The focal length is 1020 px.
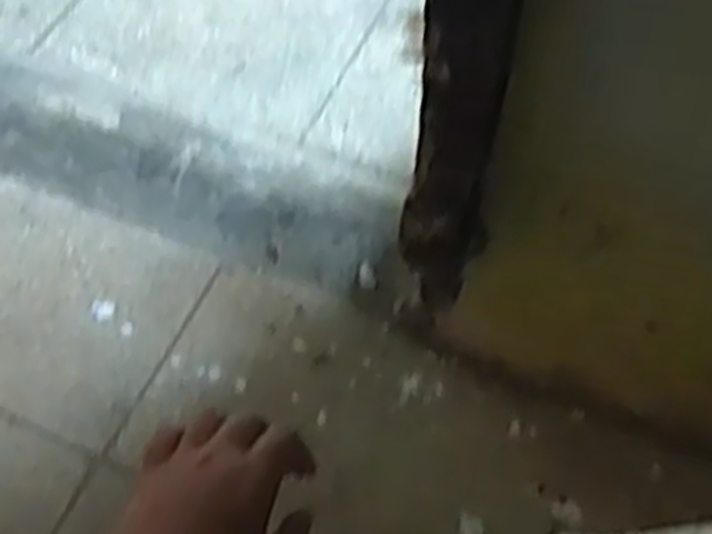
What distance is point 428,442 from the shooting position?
0.787m

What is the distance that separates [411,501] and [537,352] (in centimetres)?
13.8

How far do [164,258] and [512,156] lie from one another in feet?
1.145

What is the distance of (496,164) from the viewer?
64.2cm

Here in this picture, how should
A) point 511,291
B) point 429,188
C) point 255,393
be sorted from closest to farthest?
point 429,188, point 511,291, point 255,393

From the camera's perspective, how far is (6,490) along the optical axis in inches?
28.69

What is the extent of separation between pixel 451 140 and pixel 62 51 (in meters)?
0.572

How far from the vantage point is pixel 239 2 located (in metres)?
1.085

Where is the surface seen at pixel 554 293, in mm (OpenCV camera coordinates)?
(128, 16, 715)

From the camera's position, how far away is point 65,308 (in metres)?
0.838

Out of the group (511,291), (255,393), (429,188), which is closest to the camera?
(429,188)

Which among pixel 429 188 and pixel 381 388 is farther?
pixel 381 388

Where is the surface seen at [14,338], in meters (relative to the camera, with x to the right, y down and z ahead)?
(-0.279, 0.060, 0.817)

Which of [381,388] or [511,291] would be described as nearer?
[511,291]

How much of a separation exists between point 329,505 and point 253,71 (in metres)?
0.458

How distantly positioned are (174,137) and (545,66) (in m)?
0.443

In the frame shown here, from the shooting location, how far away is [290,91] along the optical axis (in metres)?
0.997

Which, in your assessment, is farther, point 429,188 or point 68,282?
point 68,282

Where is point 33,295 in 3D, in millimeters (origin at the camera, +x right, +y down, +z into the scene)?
(-272, 26, 844)

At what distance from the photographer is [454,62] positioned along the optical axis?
0.566m

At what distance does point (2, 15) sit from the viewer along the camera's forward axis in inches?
41.56

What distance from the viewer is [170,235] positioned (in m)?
0.877

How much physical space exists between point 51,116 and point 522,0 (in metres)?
0.549
